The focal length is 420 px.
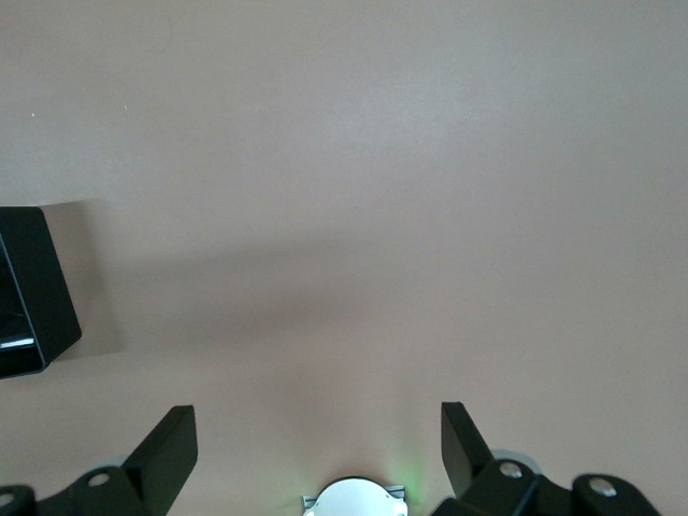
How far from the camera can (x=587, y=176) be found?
627 mm

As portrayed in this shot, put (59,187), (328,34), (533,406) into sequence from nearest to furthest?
(328,34) → (59,187) → (533,406)

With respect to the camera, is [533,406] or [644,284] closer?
[644,284]

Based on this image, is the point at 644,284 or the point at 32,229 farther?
the point at 644,284

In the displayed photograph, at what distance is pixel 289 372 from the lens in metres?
0.70

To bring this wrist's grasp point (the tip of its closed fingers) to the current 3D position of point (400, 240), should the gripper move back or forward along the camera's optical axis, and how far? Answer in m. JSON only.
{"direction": "forward", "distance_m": 0.487}

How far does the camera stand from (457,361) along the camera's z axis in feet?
2.27

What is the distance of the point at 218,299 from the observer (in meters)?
0.67

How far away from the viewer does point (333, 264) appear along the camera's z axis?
0.66 metres

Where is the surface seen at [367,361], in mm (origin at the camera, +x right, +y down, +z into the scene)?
(34, 170, 694)

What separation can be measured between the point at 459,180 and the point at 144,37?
504 mm

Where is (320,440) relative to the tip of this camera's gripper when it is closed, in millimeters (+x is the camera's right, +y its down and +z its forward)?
(-35, 257, 563)

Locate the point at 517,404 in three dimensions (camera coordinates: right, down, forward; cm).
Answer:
(29.2, 24.8, 70.8)

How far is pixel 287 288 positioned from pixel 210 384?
21.9 cm

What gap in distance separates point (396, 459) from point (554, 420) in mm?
282

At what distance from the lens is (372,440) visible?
72.6 centimetres

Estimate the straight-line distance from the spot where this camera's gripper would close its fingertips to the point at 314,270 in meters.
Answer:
0.50

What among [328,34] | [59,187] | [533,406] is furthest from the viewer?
[533,406]

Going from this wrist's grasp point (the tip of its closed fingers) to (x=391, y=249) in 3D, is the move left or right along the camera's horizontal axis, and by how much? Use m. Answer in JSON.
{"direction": "right", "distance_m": 0.081}

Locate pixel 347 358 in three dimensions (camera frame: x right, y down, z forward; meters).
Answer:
(0.002, 0.165, 0.694)

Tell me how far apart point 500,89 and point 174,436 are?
2.053 feet

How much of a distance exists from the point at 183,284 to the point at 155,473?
0.59 m

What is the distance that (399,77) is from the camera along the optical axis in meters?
0.60

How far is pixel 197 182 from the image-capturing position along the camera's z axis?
63.4 centimetres

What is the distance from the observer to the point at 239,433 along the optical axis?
726mm

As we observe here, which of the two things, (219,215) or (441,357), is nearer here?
(219,215)

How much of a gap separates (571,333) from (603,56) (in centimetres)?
42.3
